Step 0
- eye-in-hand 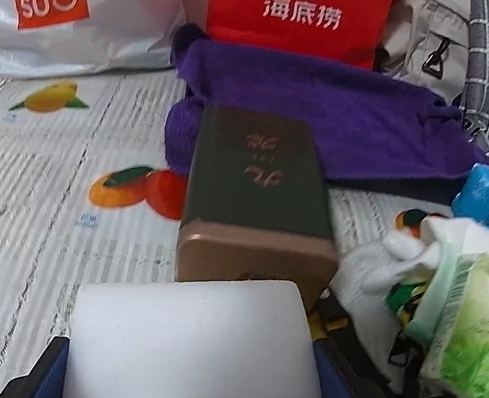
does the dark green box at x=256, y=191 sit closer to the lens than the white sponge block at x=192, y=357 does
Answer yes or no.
No
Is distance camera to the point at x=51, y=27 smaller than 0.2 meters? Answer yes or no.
No
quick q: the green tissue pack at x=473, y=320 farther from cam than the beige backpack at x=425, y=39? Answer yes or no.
No
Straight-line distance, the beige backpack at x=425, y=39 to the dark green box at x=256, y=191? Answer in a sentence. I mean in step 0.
Between the beige backpack at x=425, y=39 and the dark green box at x=256, y=191, the distance is 0.430 meters.
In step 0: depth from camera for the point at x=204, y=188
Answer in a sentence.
The point at x=204, y=188 sits 0.184 meters from the camera.
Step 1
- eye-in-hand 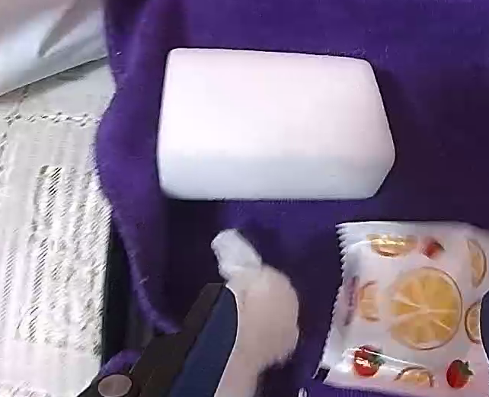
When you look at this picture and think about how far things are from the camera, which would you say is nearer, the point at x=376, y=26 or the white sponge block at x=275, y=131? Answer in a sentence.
In this photo, of the point at x=376, y=26 and the white sponge block at x=275, y=131, the one closer to the camera is the white sponge block at x=275, y=131.
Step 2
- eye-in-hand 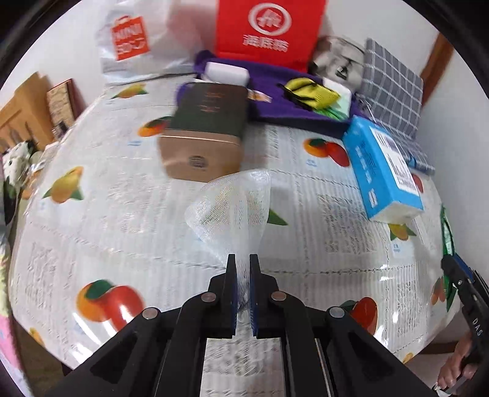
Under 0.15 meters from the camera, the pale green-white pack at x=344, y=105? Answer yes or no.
No
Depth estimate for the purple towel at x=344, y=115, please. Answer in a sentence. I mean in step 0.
The distance between the lens and the purple towel at x=344, y=115 is 0.399 meters.
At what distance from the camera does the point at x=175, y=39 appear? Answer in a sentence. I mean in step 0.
By my estimate, the point at x=175, y=39 is 0.397 meters from the camera.
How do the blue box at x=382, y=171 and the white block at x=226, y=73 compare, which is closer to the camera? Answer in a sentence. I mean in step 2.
Comparing the blue box at x=382, y=171 and the white block at x=226, y=73, the smaller distance from the camera belongs to the blue box.
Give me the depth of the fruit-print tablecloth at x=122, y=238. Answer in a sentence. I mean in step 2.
From where the picture was taken, the fruit-print tablecloth at x=122, y=238 is about 0.159 meters away.
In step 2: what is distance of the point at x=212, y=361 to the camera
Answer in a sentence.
The camera sees the point at x=212, y=361 at a depth of 0.122 meters.
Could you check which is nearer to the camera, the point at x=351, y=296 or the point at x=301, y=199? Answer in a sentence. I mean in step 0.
Between the point at x=301, y=199 and the point at x=351, y=296, the nearer to the camera turns out to be the point at x=301, y=199.
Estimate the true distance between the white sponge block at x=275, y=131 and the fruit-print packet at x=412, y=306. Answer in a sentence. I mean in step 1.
From the white sponge block at x=275, y=131 to the fruit-print packet at x=412, y=306 it is 0.082 meters.
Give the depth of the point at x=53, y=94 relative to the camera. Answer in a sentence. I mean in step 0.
Relative to the camera, the point at x=53, y=94 sits at a depth of 0.339 meters.
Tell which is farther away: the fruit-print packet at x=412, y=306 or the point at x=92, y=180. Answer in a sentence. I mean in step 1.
Of the fruit-print packet at x=412, y=306 and the point at x=92, y=180, the one sitting further away is the point at x=92, y=180.
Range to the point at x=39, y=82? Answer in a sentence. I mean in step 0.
The point at x=39, y=82 appears at a camera distance of 0.358 meters.
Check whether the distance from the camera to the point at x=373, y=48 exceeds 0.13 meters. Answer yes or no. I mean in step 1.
Yes
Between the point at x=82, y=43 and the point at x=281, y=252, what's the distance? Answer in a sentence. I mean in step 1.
The distance from the point at x=82, y=43 to the point at x=281, y=252 is 0.128 meters.
